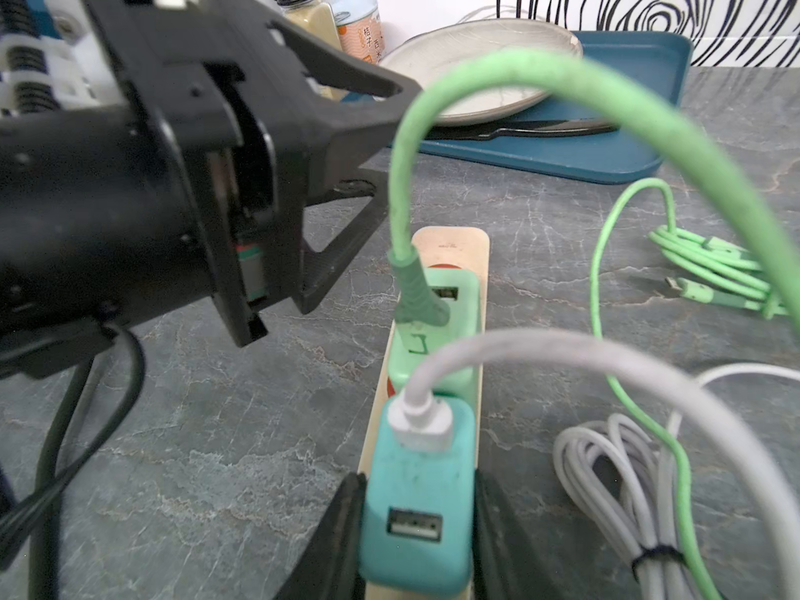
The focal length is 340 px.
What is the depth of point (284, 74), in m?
0.082
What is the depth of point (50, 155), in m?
0.076
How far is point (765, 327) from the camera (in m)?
0.164
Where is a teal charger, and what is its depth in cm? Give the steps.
Position in the image: (418, 505)
Opposite edges: (366, 492), (473, 498)
Apparent span = √((473 − 366)² + (498 − 492)²) = 107 px
True span ≈ 2.4 cm
Depth = focal length × true span ÷ apparent span = 340 × 2.4 ÷ 107 = 7.6 cm
